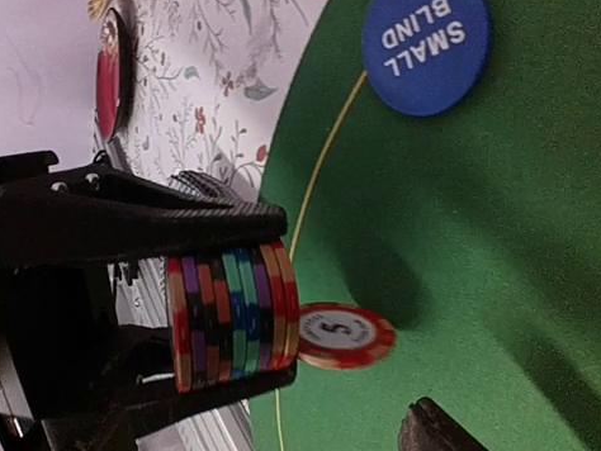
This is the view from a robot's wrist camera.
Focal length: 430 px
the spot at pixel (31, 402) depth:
9.9 cm
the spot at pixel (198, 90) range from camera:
26.7 cm
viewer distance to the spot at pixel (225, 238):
10.7 cm
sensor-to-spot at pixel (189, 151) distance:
29.2 cm
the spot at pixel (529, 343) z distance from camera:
10.3 cm
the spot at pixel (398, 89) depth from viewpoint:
12.7 cm
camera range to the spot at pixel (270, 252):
11.0 cm
